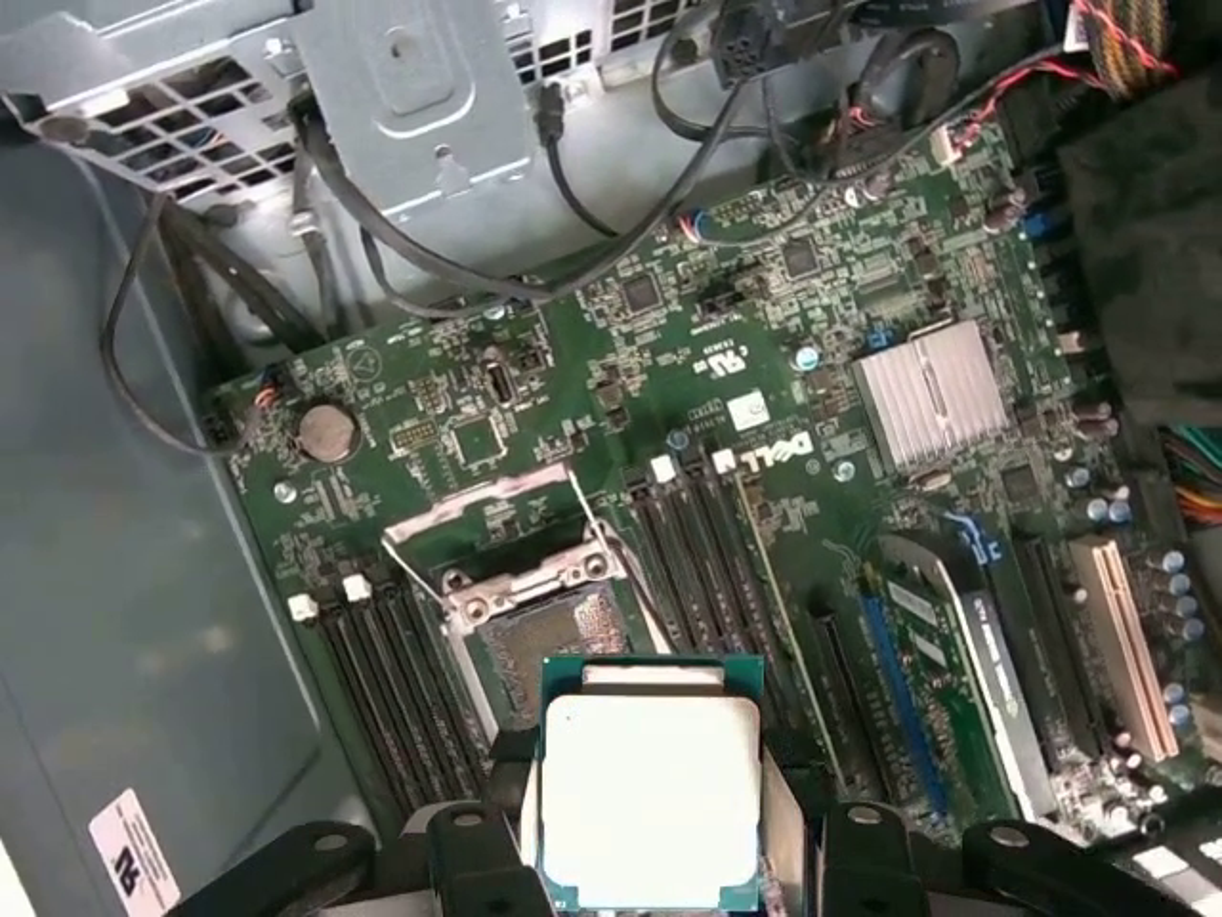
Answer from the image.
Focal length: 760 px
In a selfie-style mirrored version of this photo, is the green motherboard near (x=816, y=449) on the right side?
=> no
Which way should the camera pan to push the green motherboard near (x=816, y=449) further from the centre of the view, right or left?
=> left
